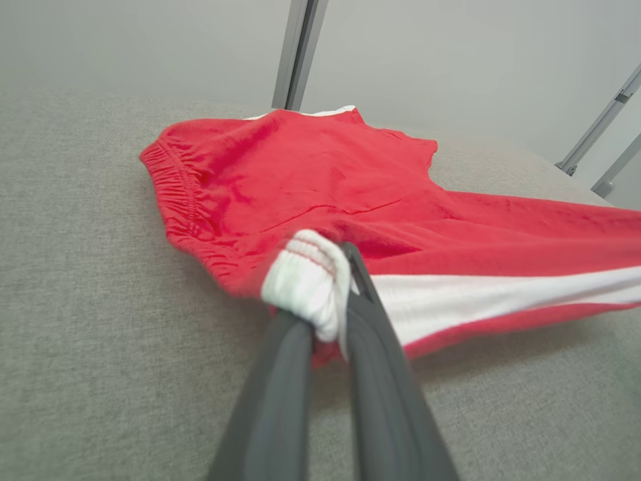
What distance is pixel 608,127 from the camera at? About 1038 mm
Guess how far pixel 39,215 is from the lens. About 176 mm
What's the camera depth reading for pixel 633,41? About 810 mm
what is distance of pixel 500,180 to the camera About 402 mm
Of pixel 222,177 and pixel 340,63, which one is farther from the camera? Pixel 340,63
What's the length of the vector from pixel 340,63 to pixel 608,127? About 1028 mm
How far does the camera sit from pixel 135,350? About 143 mm
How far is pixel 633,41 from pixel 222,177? About 1220 mm
